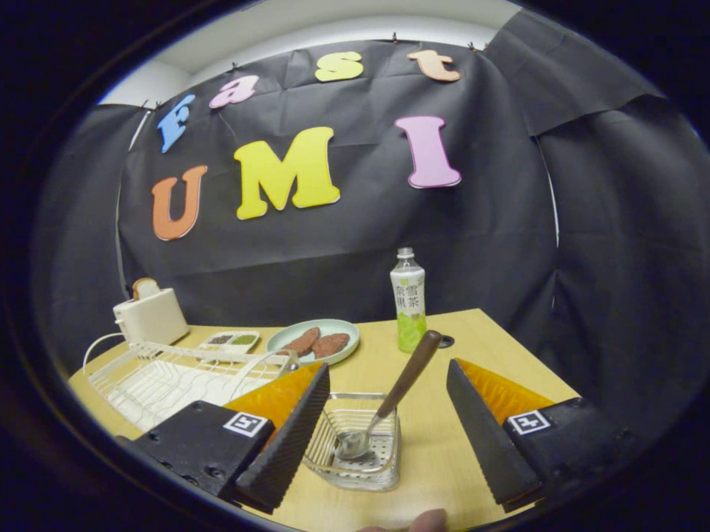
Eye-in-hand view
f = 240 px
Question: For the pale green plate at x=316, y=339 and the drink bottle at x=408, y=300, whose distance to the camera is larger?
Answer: the pale green plate

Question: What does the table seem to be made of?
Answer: The table seems to be made of light wood.

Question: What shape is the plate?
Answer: The plate is round.

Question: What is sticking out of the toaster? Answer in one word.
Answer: Bread

